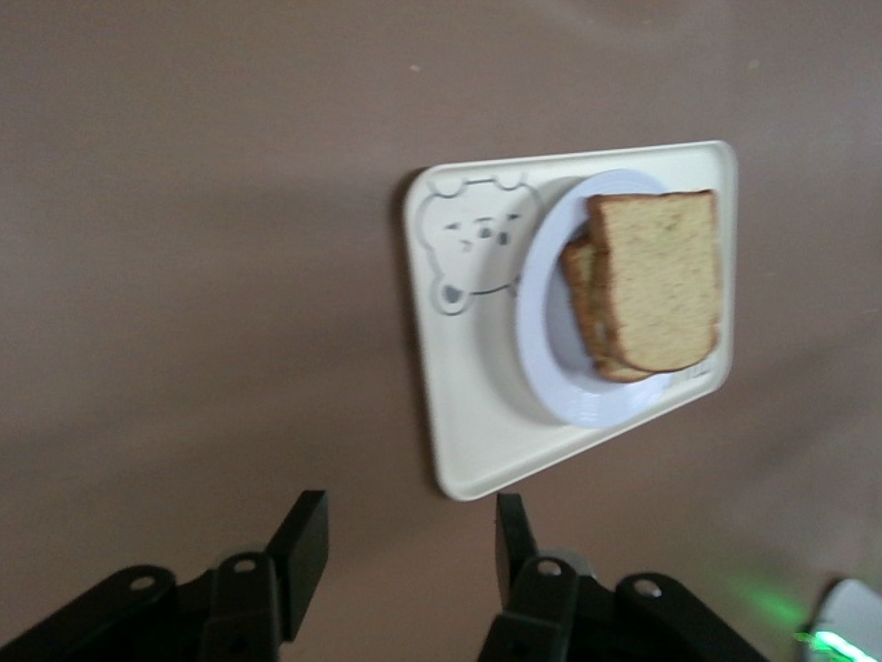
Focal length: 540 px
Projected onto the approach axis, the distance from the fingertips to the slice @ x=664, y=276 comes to 29.6 centimeters.
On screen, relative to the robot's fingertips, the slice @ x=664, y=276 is higher.
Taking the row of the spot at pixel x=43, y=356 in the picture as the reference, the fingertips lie below it.
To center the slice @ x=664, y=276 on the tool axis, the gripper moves 19.6 centimeters to the right and 8.8 centimeters up.
